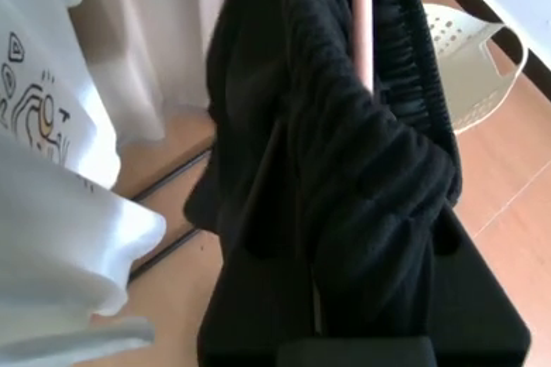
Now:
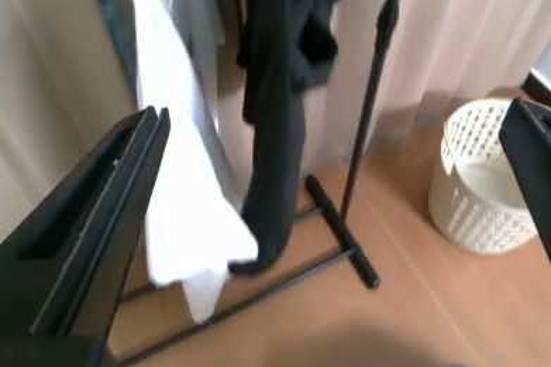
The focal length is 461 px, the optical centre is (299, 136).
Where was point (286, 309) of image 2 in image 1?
[200, 248]
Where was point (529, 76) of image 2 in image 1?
out of view
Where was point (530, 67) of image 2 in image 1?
out of view
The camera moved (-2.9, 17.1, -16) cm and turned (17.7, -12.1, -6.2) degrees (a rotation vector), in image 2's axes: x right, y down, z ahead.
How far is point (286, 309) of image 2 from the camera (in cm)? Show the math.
In image 1: (200, 248)
Lens distortion: small
Without the rotation = (200, 248) rotated by (-17.7, 12.1, 6.2) degrees = (272, 403)
Shift in y = 403 - 309 = 94 px
Pixels from centre = 403 - 136 = 267 px
Depth = (focal length × move down - pixels from centre × move ahead) / shift = (461 × 17.1 - 267 × (-16)) / 94 = (7883.1 - (-4272)) / 94 = 12155.1 / 94 = 129.3 cm
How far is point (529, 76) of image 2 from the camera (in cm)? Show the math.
In image 1: out of view, so can't triangulate
Depth ≈ 171.6 cm
